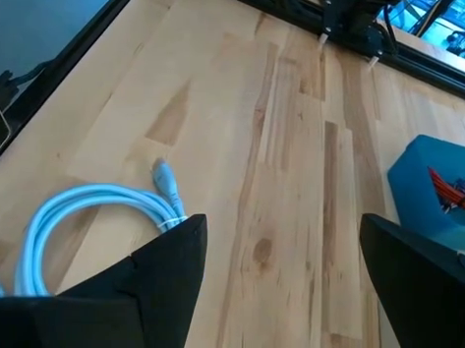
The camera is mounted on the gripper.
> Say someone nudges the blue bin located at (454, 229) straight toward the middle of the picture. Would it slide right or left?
left
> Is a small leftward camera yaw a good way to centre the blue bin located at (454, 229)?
no
